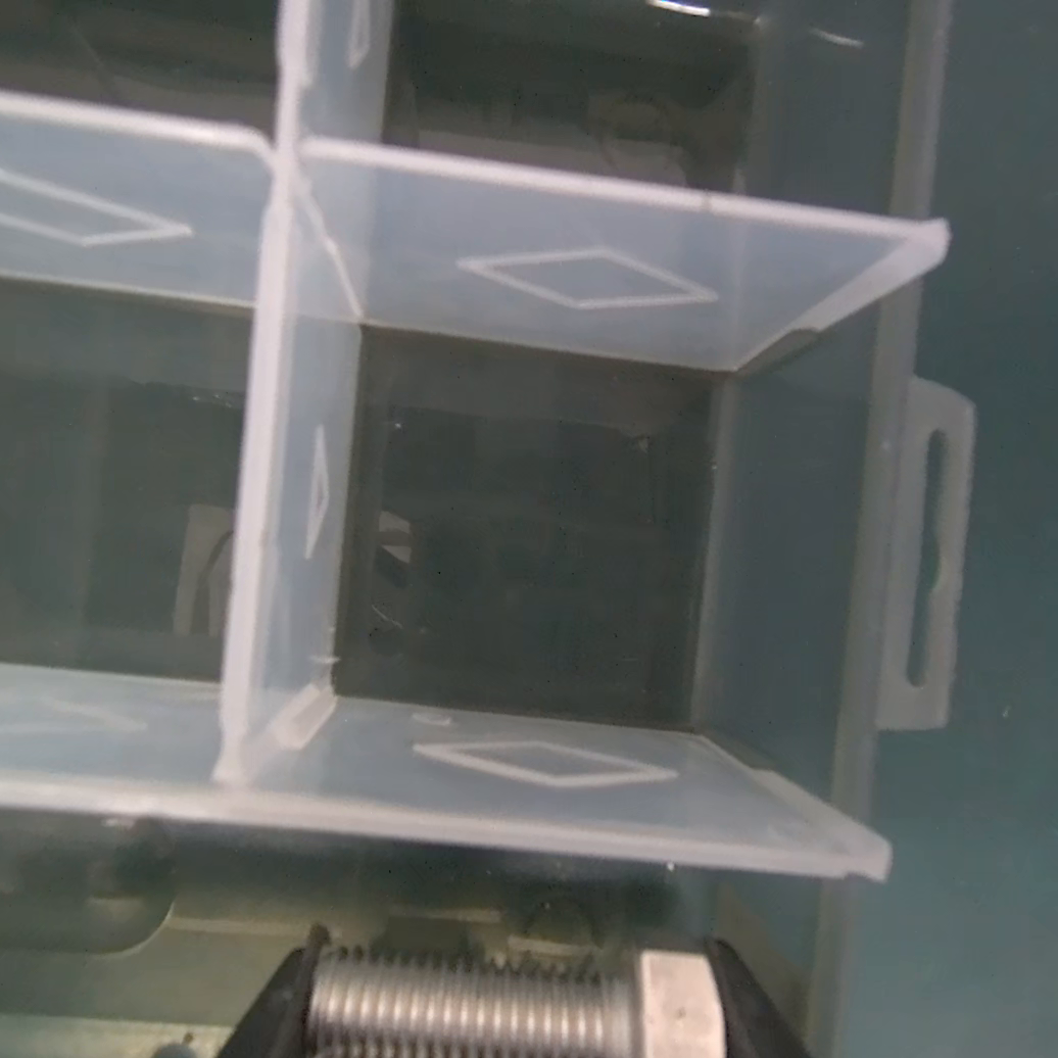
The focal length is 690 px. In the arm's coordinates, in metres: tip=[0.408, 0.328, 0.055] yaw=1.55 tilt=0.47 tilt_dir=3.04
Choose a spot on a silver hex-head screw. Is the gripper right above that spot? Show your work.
Silver hex-head screw: at (511, 1035)
Spot straight below the gripper: (498, 987)
Offset right in the picture ~ 0.001 m
Offset up in the picture ~ 0.004 m
Picture right, in the arm's axes = (cos(yaw), sin(yaw)) = (cos(1.55), sin(1.55)) = (0.021, 1.000)
Picture up, in the arm's axes = (-sin(yaw), cos(yaw)) = (-1.000, 0.021)
Move = offset right * picture right + offset up * picture up = 0.001 * (0.021, 1.000) + 0.004 * (-1.000, 0.021) = (-0.004, 0.001) m
New position = tip + move = (0.408, 0.328) + (-0.004, 0.001) = (0.404, 0.329) m
Distance to move = sqrt((-0.004)**2 + 0.001**2) = 0.004 m
Lined up (within 0.02 m)? 0.004 < 0.02, so yes
